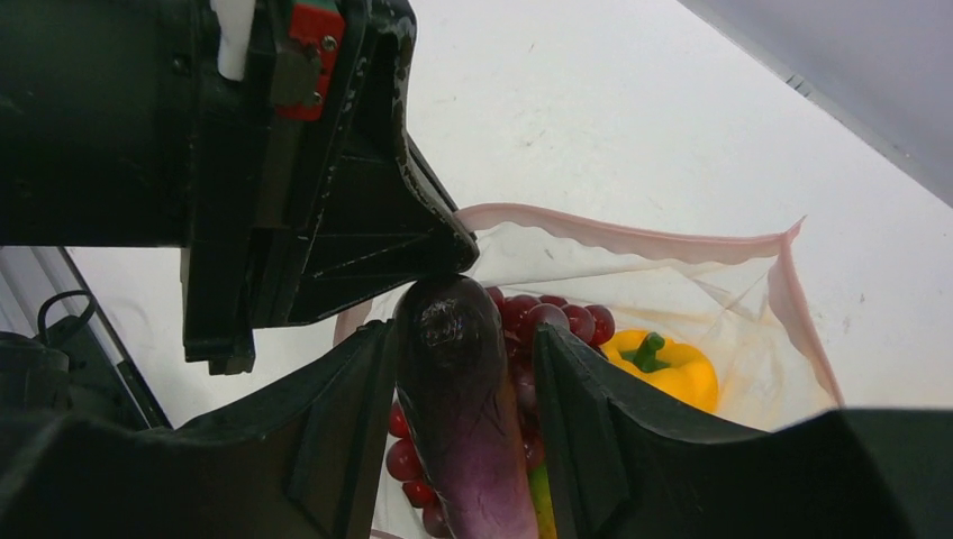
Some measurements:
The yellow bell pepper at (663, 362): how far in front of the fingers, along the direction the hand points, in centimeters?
Along where the gripper points, the separation between its tips and the yellow bell pepper at (663, 362) is 4.0cm.

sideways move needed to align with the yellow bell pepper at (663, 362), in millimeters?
The sideways correction needed to align the end effector with the yellow bell pepper at (663, 362) is 99mm right.

